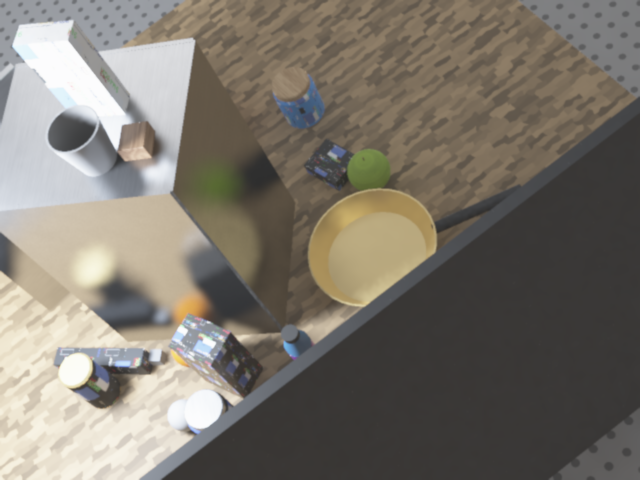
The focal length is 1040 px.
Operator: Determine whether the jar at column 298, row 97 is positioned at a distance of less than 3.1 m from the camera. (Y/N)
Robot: Y
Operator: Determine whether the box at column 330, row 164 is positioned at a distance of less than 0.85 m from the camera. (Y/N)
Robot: N
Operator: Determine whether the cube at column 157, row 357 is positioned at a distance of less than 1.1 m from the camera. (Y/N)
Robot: N
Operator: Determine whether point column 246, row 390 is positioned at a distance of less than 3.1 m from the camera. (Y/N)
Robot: Y
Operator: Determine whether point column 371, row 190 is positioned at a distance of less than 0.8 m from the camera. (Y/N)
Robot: N
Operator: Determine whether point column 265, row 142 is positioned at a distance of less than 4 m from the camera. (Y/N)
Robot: Y
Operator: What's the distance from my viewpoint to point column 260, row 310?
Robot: 1.81 m
